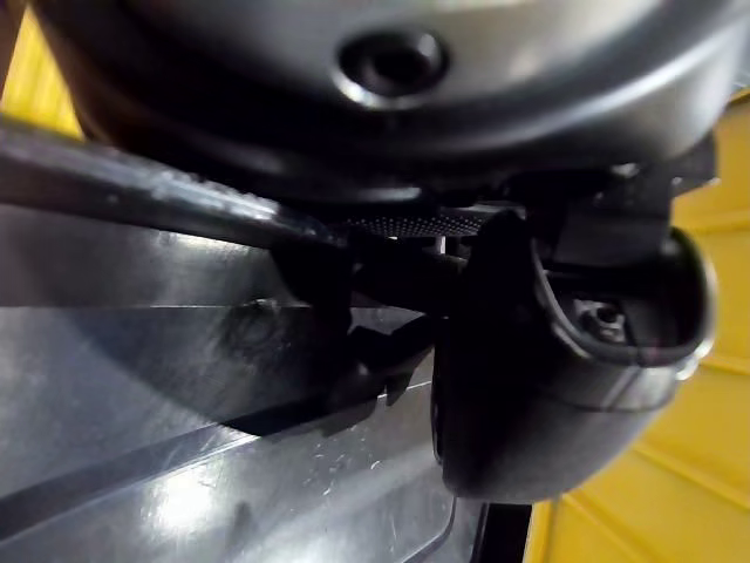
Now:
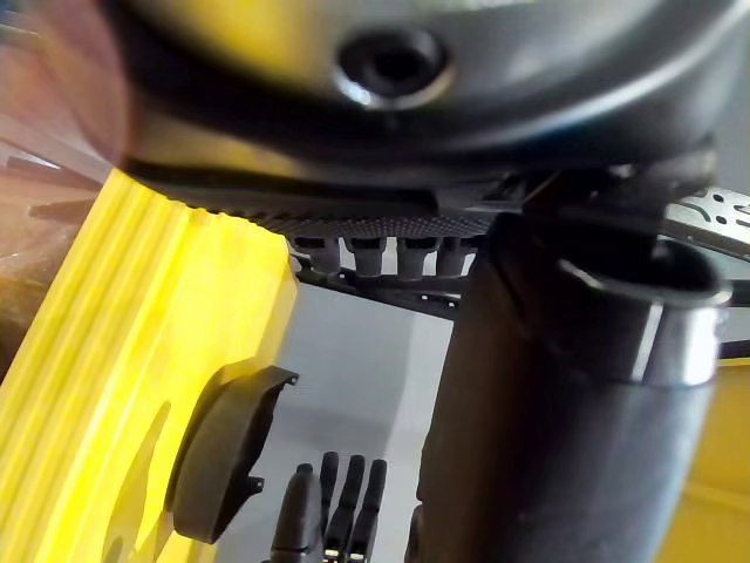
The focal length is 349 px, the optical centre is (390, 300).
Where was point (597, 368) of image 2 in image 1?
on the gripper
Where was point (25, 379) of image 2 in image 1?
out of view
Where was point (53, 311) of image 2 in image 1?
out of view
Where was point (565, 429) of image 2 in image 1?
moved
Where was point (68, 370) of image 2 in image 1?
out of view
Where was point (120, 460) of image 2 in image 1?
out of view
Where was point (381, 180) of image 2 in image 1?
on the gripper
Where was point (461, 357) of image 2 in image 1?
on the gripper
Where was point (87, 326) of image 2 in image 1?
out of view
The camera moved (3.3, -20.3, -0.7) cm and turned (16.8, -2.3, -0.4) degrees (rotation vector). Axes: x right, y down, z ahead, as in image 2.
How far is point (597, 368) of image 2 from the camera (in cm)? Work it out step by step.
Match in image 1: it moves with the camera, so can't triangulate
Estimated depth ≈ 4.9 cm
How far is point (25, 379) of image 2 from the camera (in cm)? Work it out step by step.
Match in image 1: out of view, so can't triangulate
Estimated depth ≈ 14.7 cm
